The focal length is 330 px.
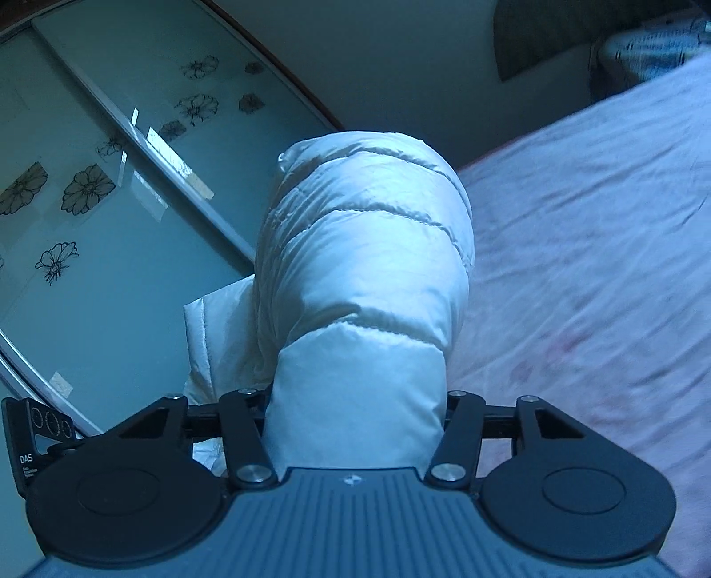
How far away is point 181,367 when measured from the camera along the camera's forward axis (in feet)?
2.852

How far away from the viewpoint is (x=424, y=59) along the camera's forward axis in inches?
41.06

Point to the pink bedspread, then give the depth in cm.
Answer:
(599,266), 19.9 cm

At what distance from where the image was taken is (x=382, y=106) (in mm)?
1279

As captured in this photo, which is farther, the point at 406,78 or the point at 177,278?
the point at 406,78

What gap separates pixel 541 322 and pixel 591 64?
1045 mm

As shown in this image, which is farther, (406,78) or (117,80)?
(406,78)

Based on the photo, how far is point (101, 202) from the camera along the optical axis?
0.755 metres

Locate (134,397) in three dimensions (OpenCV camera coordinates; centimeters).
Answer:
(-61.7, 27.8, 75.1)

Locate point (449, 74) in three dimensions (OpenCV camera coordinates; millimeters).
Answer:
(372, -878, 1052)

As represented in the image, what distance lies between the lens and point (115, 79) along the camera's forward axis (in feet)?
2.450

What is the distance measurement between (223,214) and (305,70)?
2.712 ft

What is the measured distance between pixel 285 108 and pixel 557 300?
4.711ft

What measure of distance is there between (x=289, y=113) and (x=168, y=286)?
36.18 inches

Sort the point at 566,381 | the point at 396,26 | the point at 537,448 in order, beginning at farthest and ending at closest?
the point at 396,26, the point at 566,381, the point at 537,448

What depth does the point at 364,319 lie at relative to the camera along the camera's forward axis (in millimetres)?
96

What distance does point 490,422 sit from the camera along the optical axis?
8.5 centimetres

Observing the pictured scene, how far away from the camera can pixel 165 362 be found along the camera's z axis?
83.8 centimetres
